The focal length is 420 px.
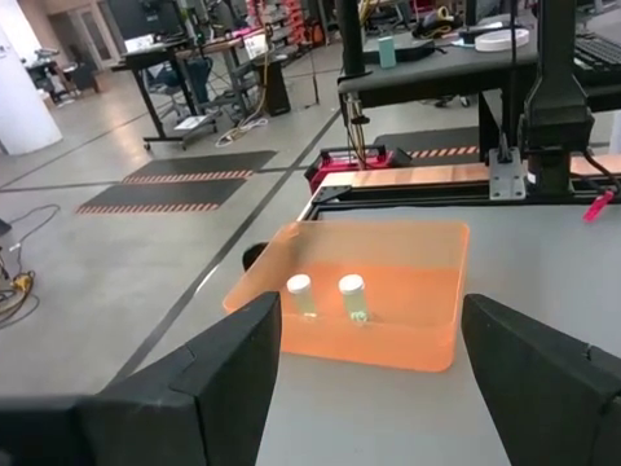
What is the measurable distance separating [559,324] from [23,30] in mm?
6870

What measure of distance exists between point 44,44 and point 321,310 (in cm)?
674.9

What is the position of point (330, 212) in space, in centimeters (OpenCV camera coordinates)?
(3.5, -3.4, 71.5)

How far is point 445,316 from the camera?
0.458m

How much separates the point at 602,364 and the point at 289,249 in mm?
531

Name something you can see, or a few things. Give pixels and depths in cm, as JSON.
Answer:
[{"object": "orange bin", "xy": [365, 304], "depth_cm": 46.8}]

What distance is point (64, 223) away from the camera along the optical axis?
10.613 ft

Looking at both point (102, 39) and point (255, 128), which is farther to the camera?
point (102, 39)

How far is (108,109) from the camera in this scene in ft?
19.053

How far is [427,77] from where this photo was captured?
85.4 cm

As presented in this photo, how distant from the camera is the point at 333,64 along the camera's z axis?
5.413 m

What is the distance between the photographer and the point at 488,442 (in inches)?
13.08

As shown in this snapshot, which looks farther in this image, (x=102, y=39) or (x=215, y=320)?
(x=102, y=39)

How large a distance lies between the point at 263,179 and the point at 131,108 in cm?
350.5

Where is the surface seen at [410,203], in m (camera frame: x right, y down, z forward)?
(0.165, -0.048, 0.678)

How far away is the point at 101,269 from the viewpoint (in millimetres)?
2509

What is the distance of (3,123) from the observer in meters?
4.684

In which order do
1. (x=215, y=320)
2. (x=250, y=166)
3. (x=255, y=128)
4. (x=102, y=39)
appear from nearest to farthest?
(x=215, y=320) → (x=250, y=166) → (x=255, y=128) → (x=102, y=39)
